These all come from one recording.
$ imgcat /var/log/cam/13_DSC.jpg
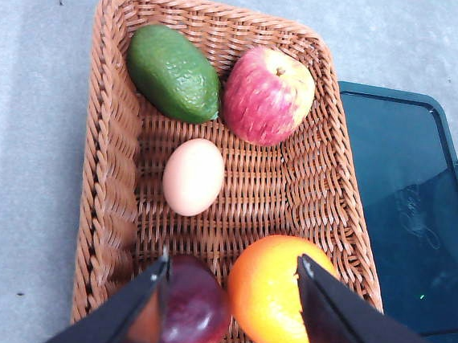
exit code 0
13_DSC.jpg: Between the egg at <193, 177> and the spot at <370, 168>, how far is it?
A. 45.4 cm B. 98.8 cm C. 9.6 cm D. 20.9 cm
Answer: D
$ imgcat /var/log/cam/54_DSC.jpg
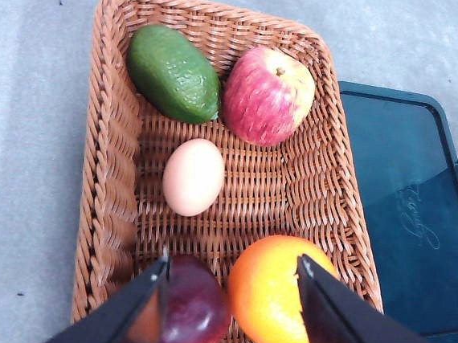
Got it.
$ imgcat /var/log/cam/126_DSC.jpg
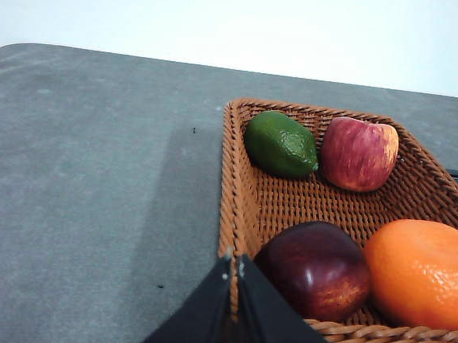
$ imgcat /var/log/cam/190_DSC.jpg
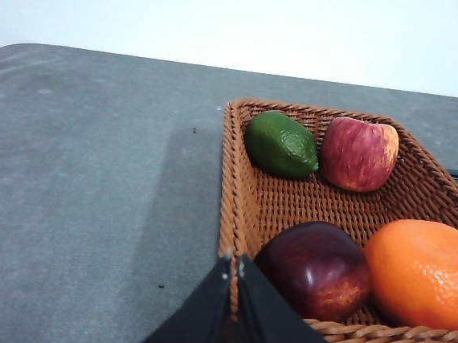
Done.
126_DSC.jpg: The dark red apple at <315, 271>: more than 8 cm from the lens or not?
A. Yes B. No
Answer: A
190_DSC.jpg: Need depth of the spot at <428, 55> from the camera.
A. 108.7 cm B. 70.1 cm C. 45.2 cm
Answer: B
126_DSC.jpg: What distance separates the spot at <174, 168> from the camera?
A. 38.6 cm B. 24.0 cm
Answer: A
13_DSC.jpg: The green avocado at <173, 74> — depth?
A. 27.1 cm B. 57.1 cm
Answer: A
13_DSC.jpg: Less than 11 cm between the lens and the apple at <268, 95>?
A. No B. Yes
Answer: A
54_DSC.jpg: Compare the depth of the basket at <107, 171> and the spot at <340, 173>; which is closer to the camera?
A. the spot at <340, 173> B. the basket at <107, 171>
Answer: B
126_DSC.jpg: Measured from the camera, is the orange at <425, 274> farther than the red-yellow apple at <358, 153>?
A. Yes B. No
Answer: B
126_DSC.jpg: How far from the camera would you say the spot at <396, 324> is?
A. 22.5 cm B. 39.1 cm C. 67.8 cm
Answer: A
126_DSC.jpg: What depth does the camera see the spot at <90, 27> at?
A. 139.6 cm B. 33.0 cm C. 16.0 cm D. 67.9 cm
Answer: D
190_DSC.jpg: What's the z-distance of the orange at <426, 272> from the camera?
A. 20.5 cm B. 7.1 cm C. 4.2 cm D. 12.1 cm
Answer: A
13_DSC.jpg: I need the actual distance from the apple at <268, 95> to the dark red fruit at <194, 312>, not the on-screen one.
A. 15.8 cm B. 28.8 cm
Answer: A
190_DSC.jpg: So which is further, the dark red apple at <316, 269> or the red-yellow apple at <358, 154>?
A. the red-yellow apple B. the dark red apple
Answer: A
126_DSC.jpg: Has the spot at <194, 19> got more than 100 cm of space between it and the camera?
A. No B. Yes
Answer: A
